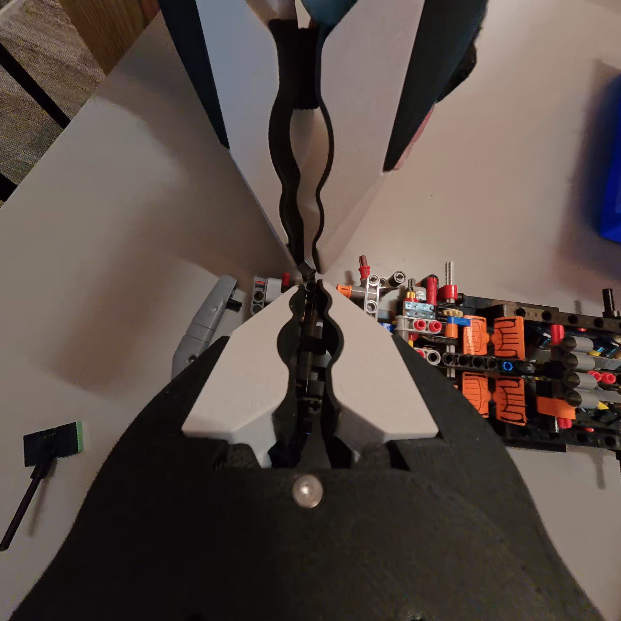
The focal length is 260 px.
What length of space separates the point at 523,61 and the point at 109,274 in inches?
15.04

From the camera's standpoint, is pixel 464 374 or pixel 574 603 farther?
pixel 464 374

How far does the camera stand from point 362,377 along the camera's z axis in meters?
0.078

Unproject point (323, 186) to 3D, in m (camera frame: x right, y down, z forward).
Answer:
(0.005, -0.048, 0.101)

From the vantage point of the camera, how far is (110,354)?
156mm

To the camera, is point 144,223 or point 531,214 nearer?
point 144,223

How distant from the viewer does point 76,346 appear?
0.510 ft

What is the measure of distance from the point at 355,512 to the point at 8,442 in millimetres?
201

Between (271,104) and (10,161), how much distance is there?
1.526m

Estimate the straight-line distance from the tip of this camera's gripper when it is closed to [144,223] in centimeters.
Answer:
12.3

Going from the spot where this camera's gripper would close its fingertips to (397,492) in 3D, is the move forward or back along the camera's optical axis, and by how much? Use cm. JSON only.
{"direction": "back", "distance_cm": 10.3}

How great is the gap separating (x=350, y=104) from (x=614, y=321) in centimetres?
19.3

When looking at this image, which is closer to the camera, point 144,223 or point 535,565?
point 535,565

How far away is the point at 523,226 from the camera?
196 millimetres

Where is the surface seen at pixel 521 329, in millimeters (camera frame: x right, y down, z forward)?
(115, 10, 142)

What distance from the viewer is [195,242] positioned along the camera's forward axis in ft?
0.576

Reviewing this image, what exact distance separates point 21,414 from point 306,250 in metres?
0.190

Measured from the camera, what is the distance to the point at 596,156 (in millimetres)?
215

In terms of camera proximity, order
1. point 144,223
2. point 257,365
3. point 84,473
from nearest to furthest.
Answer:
point 257,365, point 84,473, point 144,223

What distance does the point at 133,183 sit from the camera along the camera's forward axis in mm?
181

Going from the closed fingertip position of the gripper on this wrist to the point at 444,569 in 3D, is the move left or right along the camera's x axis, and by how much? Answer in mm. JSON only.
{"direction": "right", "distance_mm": 20}

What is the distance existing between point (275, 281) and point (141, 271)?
0.091 meters

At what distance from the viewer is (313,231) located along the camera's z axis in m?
0.183

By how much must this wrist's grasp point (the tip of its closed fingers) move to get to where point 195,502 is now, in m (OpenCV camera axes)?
(-0.021, 0.050, -0.105)

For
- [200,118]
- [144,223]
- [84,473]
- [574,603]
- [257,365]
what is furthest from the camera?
[200,118]

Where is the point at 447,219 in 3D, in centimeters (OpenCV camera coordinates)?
(10.2, -6.8, 19.3)

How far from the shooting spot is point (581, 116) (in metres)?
0.223
